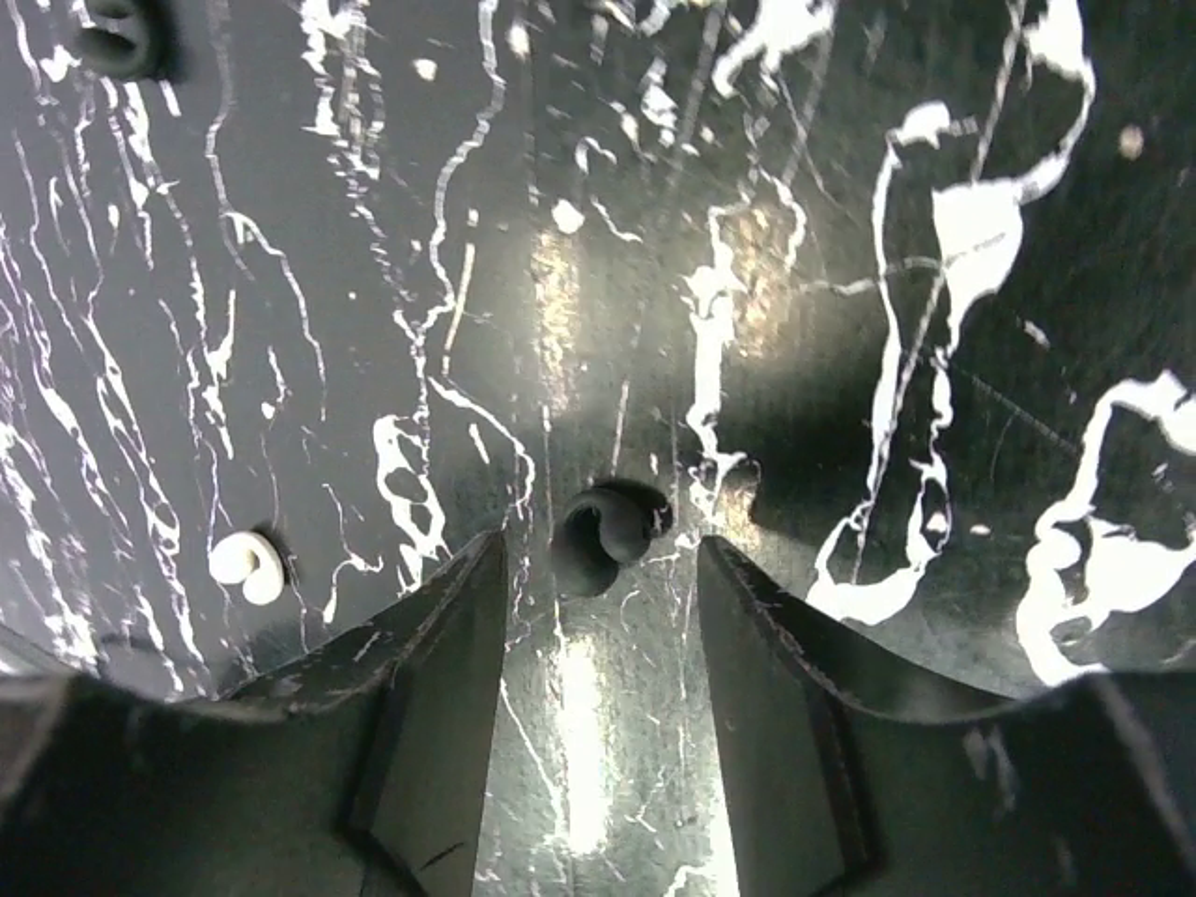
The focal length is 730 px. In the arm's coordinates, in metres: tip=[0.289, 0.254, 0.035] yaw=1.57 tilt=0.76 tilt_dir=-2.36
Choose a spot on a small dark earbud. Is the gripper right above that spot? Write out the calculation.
Small dark earbud: at (608, 533)
Where the gripper would land: (659, 507)
Offset right in the image ≈ -0.007 m
Offset up in the image ≈ -0.005 m
Image right, in the arm's axes = (cos(yaw), sin(yaw)) = (cos(1.57), sin(1.57)) = (0.001, 1.000)
Image up, in the arm's axes = (-sin(yaw), cos(yaw)) = (-1.000, 0.001)
Move = offset right * image right + offset up * image up = -0.007 * (0.001, 1.000) + (-0.005) * (-1.000, 0.001) = (0.005, -0.007) m
New position = tip + move = (0.289, 0.254) + (0.005, -0.007) = (0.294, 0.247) m
Distance to move = sqrt(0.005^2 + (-0.007)^2) = 0.009 m
Lined up (within 0.02 m)? 0.009 < 0.02, so yes
